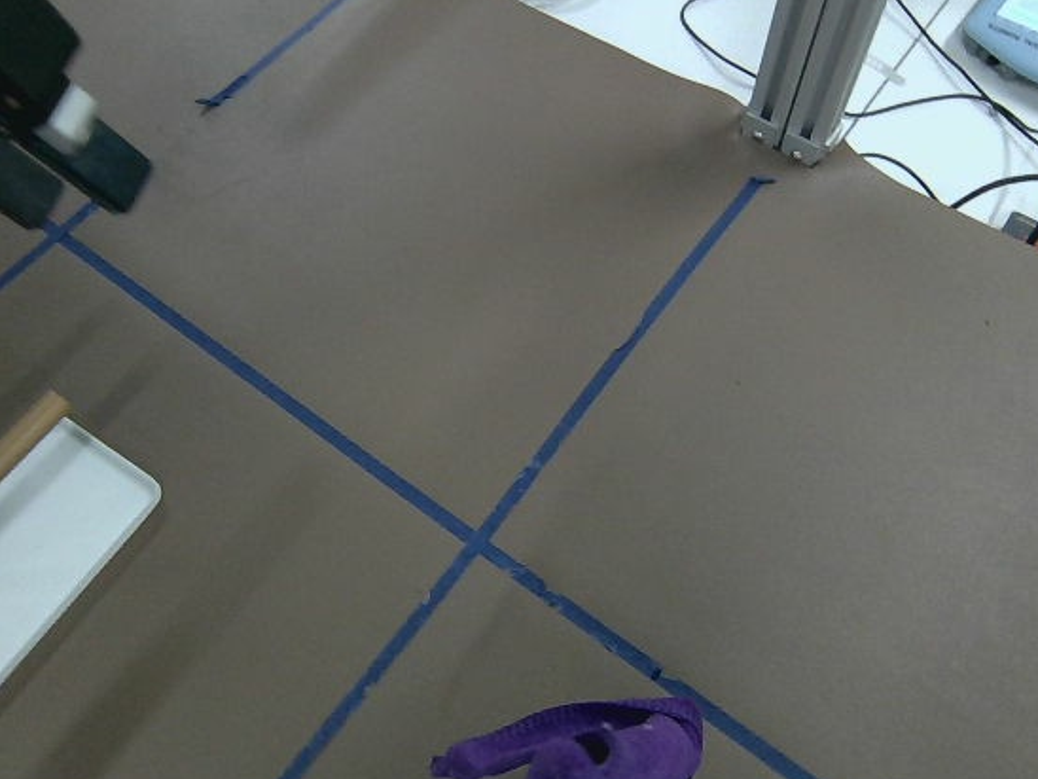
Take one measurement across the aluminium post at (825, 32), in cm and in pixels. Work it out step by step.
Actual size ≈ 6.4 cm
Edge pixels: (773, 14), (868, 47)
Apparent size = √((868 − 773)² + (47 − 14)²) = 101 px
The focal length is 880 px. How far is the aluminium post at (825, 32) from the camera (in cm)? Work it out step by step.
Depth = focal length × actual size / apparent size = 880 × 6.4 / 101 = 55.8 cm
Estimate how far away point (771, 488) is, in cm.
53.9
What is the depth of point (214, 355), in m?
0.604
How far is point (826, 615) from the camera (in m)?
0.501
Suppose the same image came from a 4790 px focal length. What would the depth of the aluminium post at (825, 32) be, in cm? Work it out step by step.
Depth = focal length × actual size / apparent size = 4790 × 6.4 / 101 = 303.5 cm
